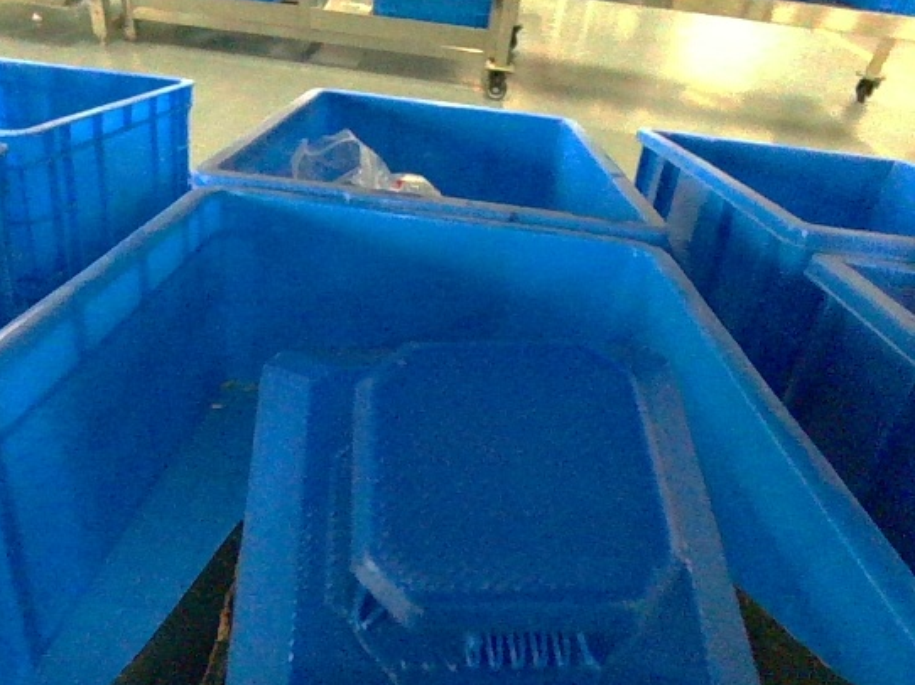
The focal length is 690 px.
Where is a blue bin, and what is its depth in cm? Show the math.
Position in the image: (481, 527)
Opposite edges: (243, 546), (720, 546)
Size in pixels = 720 - 243 = 477 px
Actual size ≈ 4.7 cm
Depth = focal length · actual size / size in pixels = 690 · 4.7 / 477 = 6.8 cm
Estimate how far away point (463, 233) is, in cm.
47.6
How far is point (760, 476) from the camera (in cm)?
27.1
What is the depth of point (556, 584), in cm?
6.0
